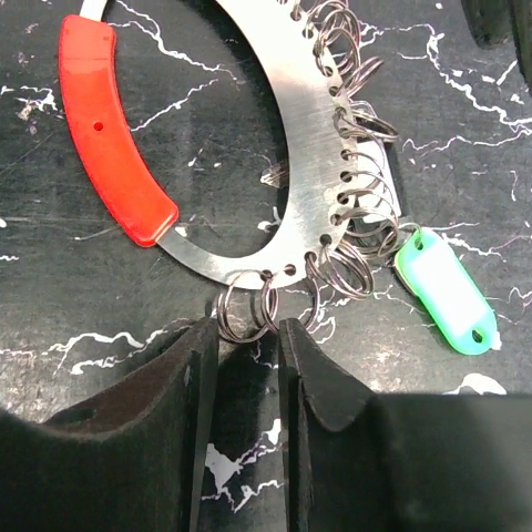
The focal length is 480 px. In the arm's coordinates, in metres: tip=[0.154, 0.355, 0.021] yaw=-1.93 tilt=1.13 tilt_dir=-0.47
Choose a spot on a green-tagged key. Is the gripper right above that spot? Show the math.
Green-tagged key: at (430, 270)
Spot straight below the gripper: (240, 330)
Error right in the picture ≈ 0.068 m
Error up in the picture ≈ 0.022 m
Picture right, in the arm's axes = (cos(yaw), sin(yaw)) = (cos(-1.93), sin(-1.93)) = (-0.352, -0.936)
Picture up, in the arm's axes = (-sin(yaw), cos(yaw)) = (0.936, -0.352)
Move = error right · picture right + error up · picture up = 0.068 · (-0.352, -0.936) + 0.022 · (0.936, -0.352) = (-0.003, -0.071) m
Target = tip + move = (0.154, 0.355) + (-0.003, -0.071) = (0.151, 0.284) m
Length of the move = √((-0.003)² + (-0.071)²) = 0.071 m
Lined up (within 0.02 m)? 0.071 ≥ 0.02, so no
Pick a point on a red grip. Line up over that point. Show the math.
Red grip: at (143, 210)
Spot straight below the gripper: (240, 330)
Error right in the picture ≈ -0.032 m
Error up in the picture ≈ 0.036 m
Picture right, in the arm's axes = (cos(yaw), sin(yaw)) = (cos(-1.93), sin(-1.93)) = (-0.352, -0.936)
Picture up, in the arm's axes = (-sin(yaw), cos(yaw)) = (0.936, -0.352)
Move = error right · picture right + error up · picture up = -0.032 · (-0.352, -0.936) + 0.036 · (0.936, -0.352) = (0.045, 0.017) m
Target = tip + move = (0.154, 0.355) + (0.045, 0.017) = (0.199, 0.372) m
Length of the move = √(0.045² + 0.017²) = 0.048 m
Already lined up (within 0.02 m)? 0.048 ≥ 0.02, so no
